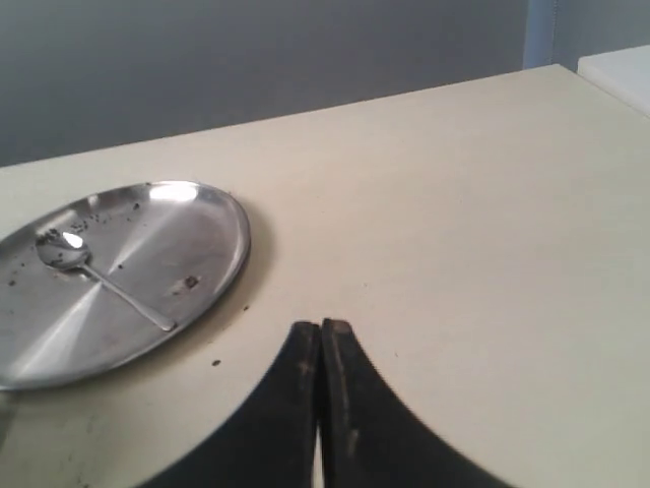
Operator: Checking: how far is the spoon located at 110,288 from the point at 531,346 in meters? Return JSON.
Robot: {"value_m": 0.33}
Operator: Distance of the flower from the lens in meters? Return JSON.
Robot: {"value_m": null}
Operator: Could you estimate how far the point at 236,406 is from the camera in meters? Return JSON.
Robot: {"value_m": 0.31}
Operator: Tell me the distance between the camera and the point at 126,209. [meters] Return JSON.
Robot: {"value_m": 0.51}
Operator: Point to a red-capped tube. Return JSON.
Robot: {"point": null}
